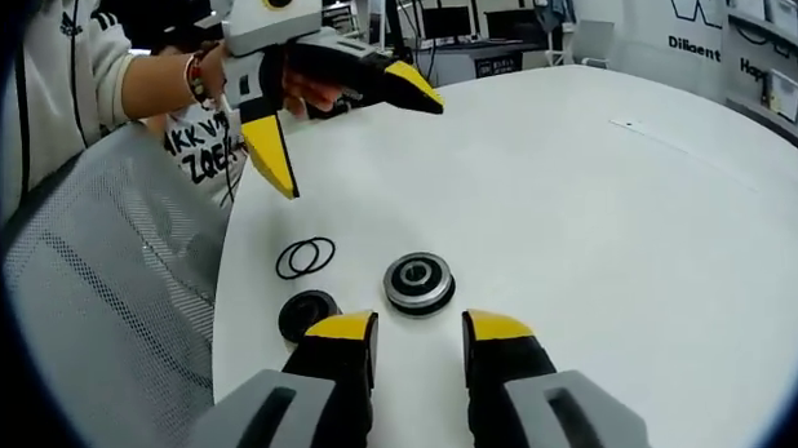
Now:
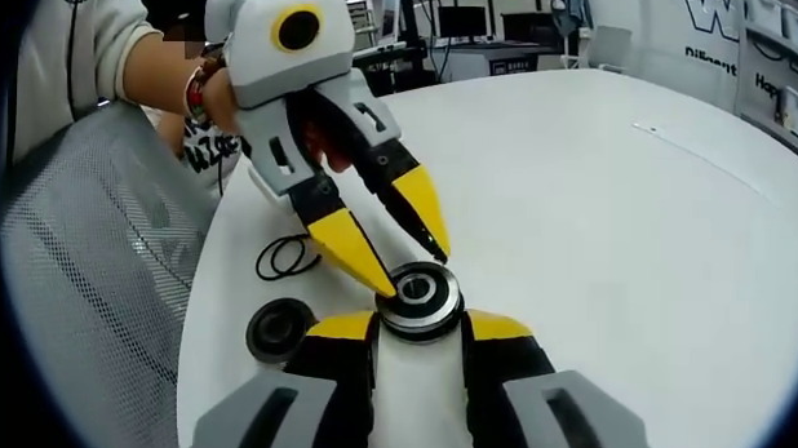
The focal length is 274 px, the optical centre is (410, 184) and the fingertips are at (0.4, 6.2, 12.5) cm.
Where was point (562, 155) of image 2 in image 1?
[541, 155]
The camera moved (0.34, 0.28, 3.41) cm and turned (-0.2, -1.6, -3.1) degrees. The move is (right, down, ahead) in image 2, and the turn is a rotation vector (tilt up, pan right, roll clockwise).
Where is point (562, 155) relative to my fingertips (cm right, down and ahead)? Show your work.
In image 1: (541, 155)
Lens distortion: too large to triangulate
Depth ≈ 25.8 cm
Right of the camera ≈ 16.1 cm
Down from the camera ≈ -3.0 cm
From the fingertips = (right, down, depth) - fingertips = (16.1, -3.0, 25.8) - (0.4, 6.2, 12.5) = (15.7, -9.2, 13.3) cm
If I closed now, would that point be between the fingertips? no
